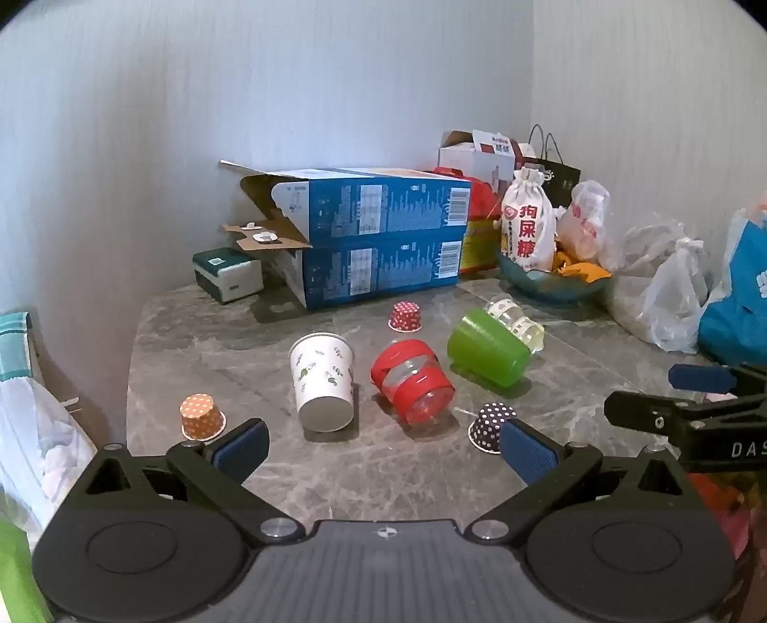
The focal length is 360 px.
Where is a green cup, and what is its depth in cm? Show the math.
Position in the image: (480, 344)
Endpoints: (474, 372), (505, 327)
Span in pixels = √((505 − 474)² + (372 − 327)²) = 55 px
True span ≈ 6.5 cm
Distance from the camera = focal length × true span ÷ span in pixels = 360 × 6.5 ÷ 55 = 42.5 cm
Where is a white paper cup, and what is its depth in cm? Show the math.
Position in the image: (320, 358)
Endpoints: (321, 332), (321, 432)
Span in pixels = 432 − 332 = 100 px
True span ≈ 10.1 cm
Distance from the camera = focal length × true span ÷ span in pixels = 360 × 10.1 ÷ 100 = 36.4 cm
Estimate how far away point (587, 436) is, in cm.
33.6
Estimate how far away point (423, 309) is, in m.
0.589
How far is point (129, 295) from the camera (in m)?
0.599
